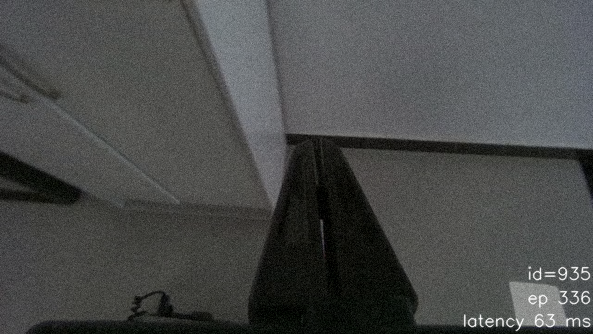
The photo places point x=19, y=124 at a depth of 595 millimeters.
